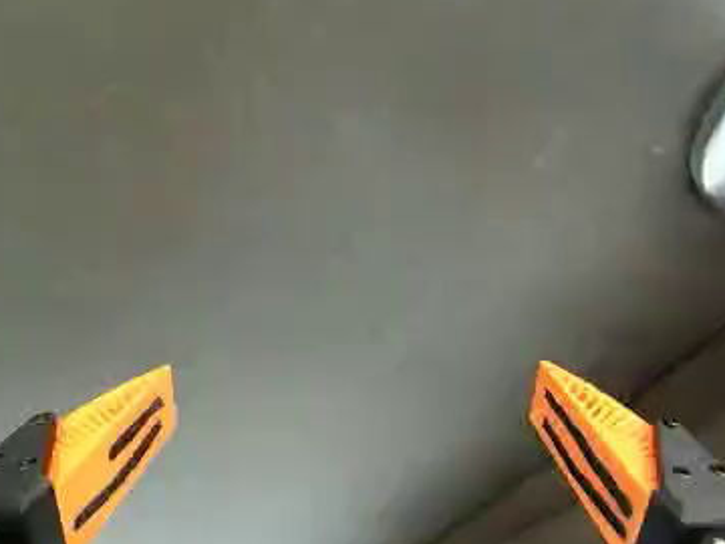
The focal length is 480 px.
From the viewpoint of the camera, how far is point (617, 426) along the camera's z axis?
143 millimetres

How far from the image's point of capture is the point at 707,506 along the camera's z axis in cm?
11.3

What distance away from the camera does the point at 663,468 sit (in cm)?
12.2

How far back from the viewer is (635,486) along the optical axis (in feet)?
0.405

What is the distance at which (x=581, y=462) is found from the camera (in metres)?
0.151
